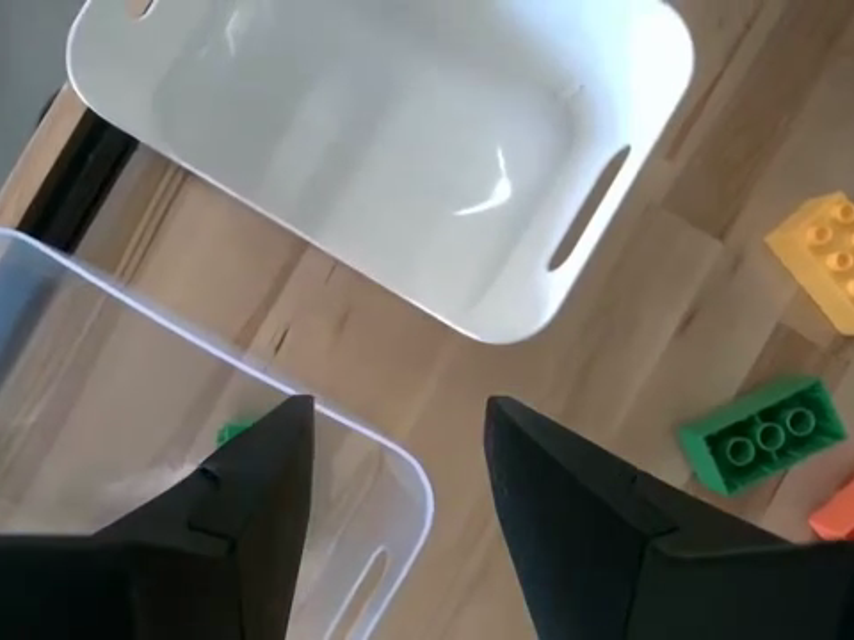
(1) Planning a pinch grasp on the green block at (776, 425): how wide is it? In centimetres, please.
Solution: 3.7
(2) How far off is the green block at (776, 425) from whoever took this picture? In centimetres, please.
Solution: 26.6
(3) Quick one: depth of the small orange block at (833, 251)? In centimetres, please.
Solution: 27.0
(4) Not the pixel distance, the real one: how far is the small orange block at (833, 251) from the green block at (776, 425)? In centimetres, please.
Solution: 8.8
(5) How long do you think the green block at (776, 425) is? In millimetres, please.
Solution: 69
